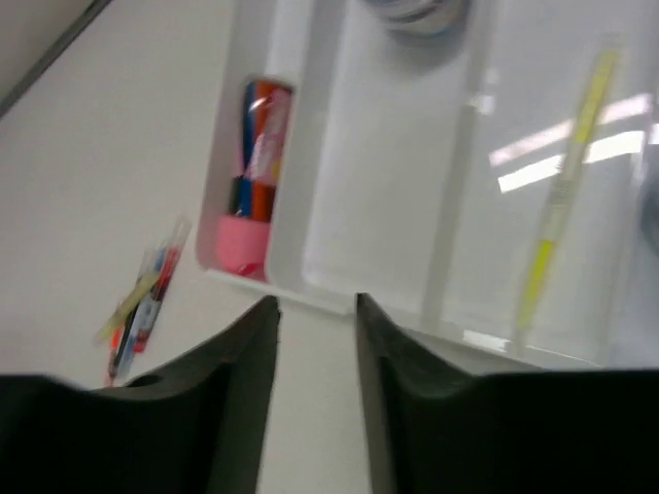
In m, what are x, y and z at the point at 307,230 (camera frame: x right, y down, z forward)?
(-0.017, -0.014, 0.280)

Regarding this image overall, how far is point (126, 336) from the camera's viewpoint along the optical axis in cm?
39.3

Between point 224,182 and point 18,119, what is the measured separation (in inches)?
19.82

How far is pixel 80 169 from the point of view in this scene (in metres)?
0.474

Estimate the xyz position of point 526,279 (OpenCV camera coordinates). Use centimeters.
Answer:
(10.0, 1.5, 20.7)

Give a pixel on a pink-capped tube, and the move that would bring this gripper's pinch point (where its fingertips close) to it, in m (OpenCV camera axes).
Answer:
[257,153], offset (-0.042, -0.081, 0.111)

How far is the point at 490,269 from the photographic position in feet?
0.710

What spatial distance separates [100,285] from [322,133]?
1.035 ft

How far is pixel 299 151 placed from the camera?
0.260m

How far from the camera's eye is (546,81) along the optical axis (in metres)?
0.204

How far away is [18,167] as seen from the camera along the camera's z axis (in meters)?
0.578

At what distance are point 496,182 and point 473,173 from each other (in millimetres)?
14

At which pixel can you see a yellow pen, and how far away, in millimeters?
(560, 206), 199 millimeters

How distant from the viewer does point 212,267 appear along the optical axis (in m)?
0.286

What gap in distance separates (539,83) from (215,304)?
272 millimetres

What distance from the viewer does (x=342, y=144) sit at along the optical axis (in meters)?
0.270

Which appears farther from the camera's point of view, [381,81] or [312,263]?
[312,263]

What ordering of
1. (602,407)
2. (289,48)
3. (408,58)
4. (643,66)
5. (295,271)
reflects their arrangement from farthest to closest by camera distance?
(289,48)
(295,271)
(408,58)
(643,66)
(602,407)

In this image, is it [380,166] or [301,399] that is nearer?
[380,166]
